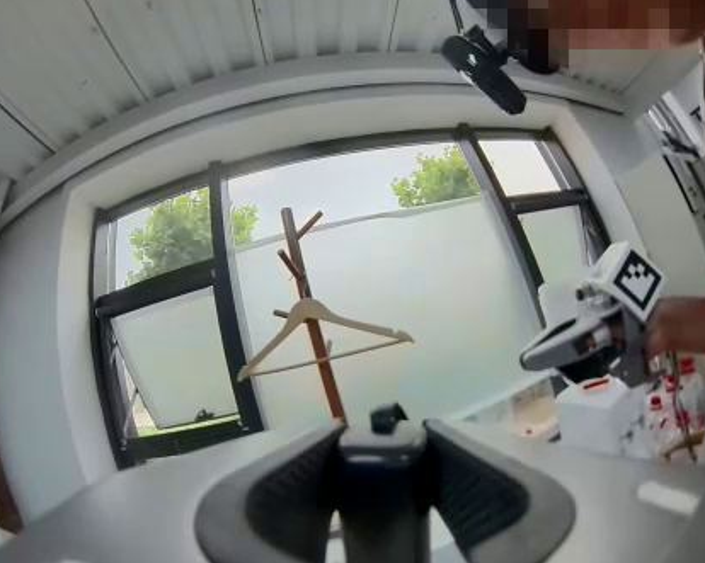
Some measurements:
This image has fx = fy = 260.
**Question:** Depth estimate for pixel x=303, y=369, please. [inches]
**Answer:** 50.3 inches

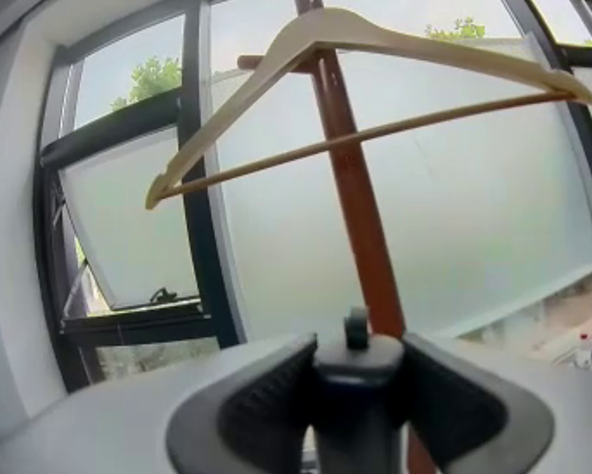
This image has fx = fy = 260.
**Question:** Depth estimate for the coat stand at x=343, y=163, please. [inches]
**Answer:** 8.5 inches

